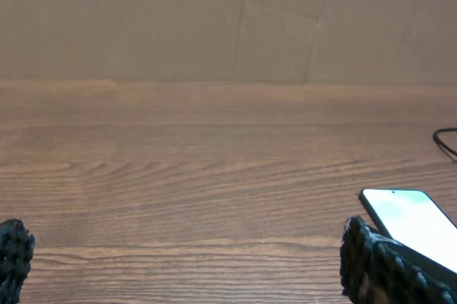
How far off is the phone from the hand's fingertips?
Answer: 33.6cm
